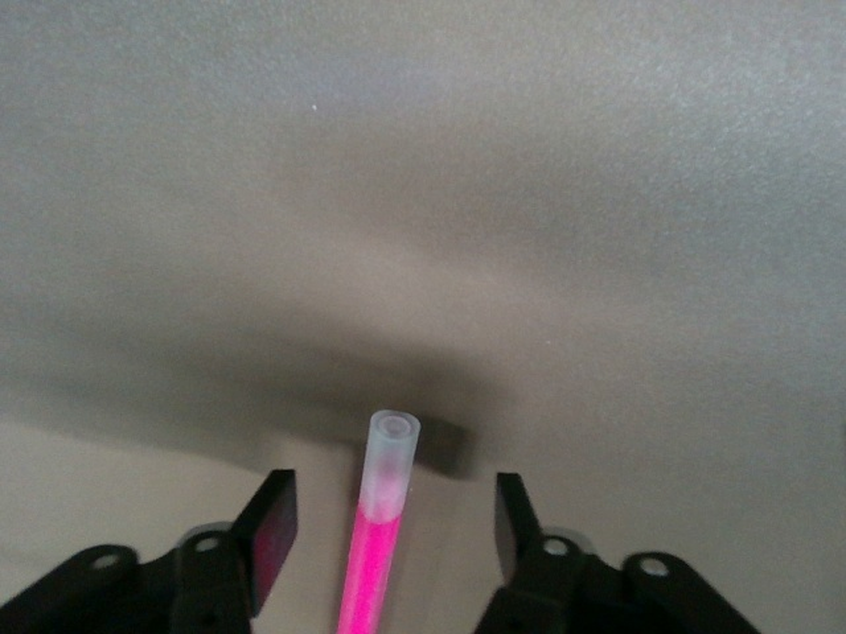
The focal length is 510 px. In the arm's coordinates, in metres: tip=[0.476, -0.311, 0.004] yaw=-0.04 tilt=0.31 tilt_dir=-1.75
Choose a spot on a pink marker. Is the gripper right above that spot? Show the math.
Pink marker: pixel (394, 429)
Going straight down, the gripper lands at: (395, 511)
Offset right in the picture ≈ 0.001 m
Offset up in the picture ≈ 0.029 m
Picture right, in the arm's axes = (cos(yaw), sin(yaw)) = (cos(-0.04), sin(-0.04)) = (0.999, -0.040)
Picture up, in the arm's axes = (-sin(yaw), cos(yaw)) = (0.040, 0.999)
Move = offset right × picture right + offset up × picture up = 0.001 × (0.999, -0.040) + 0.029 × (0.040, 0.999) = (0.002, 0.029) m
Target = tip + move = (0.476, -0.311) + (0.002, 0.029) = (0.478, -0.282) m
Length of the move = √(0.002² + 0.029²) = 0.029 m
Lined up (within 0.02 m)? 0.029 ≥ 0.02, so no
